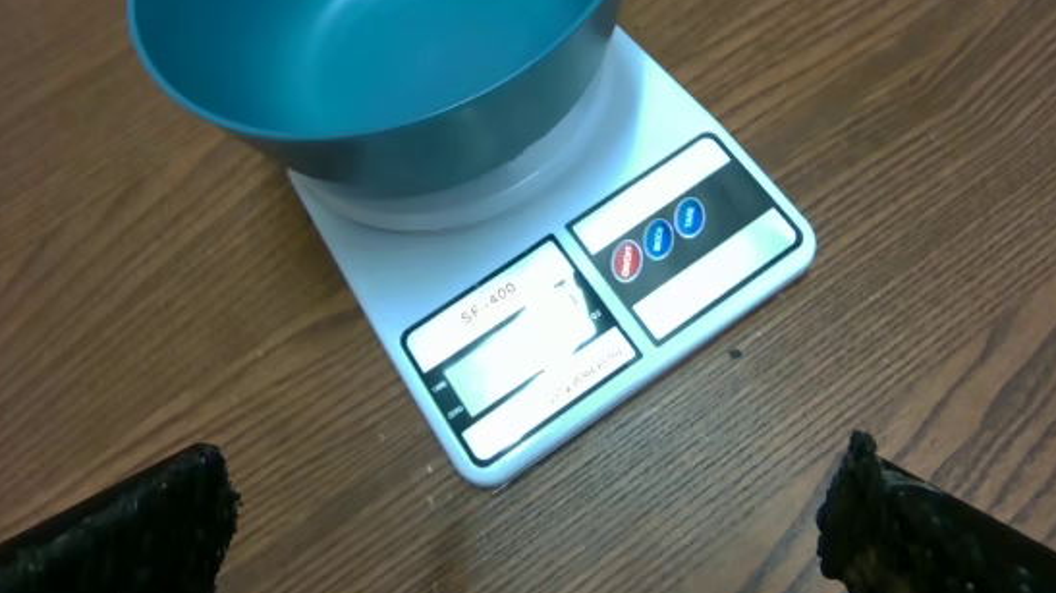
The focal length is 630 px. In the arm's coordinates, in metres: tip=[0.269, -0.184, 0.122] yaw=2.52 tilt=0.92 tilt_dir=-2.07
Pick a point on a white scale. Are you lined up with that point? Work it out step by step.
White scale: at (545, 279)
Where the gripper would land if lowered straight down: (593, 528)
Error right in the image: about -0.014 m
Error up in the image: about 0.083 m
Image right, in the arm's axes = (cos(yaw), sin(yaw)) = (cos(2.52), sin(2.52)) = (-0.813, 0.582)
Image up, in the arm's axes = (-sin(yaw), cos(yaw)) = (-0.582, -0.813)
Move = error right * image right + error up * image up = -0.014 * (-0.813, 0.582) + 0.083 * (-0.582, -0.813) = (-0.037, -0.076) m
New position = tip + move = (0.269, -0.184) + (-0.037, -0.076) = (0.232, -0.260) m
Length of the move = sqrt((-0.037)^2 + (-0.076)^2) = 0.085 m
Lined up (within 0.02 m)? 0.085 >= 0.02, so no
